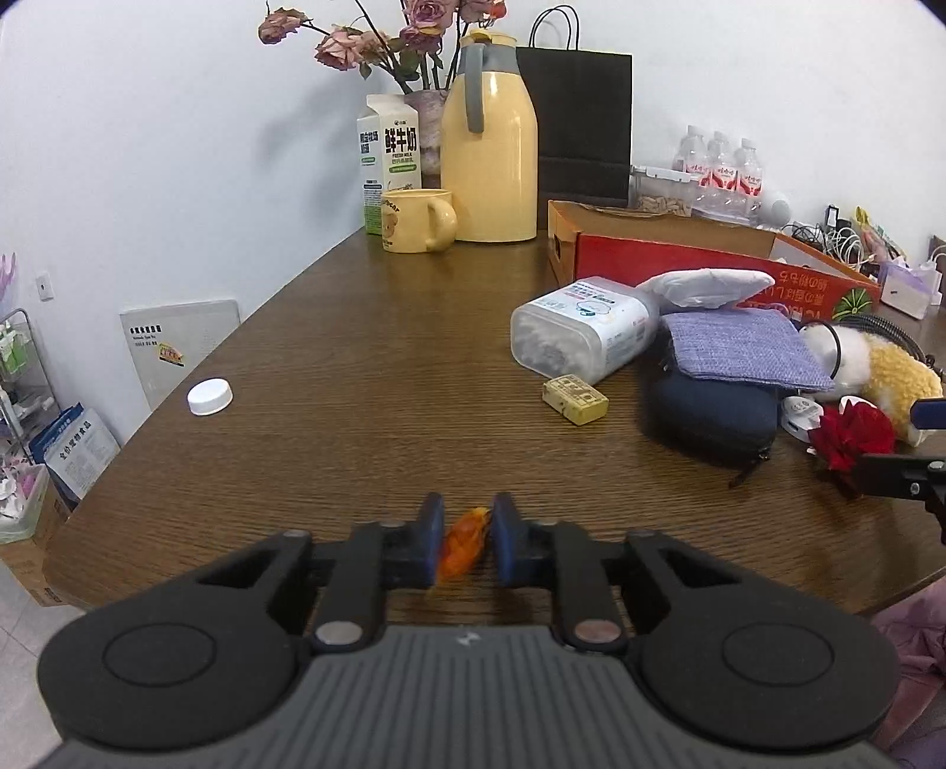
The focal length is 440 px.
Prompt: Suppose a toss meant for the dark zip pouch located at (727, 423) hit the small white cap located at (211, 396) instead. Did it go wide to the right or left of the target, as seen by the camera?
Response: left

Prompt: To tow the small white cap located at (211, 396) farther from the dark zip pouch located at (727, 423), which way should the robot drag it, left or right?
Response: left

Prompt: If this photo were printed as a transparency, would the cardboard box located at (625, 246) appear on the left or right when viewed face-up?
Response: right

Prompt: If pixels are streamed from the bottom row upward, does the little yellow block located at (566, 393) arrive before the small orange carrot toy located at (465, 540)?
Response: no

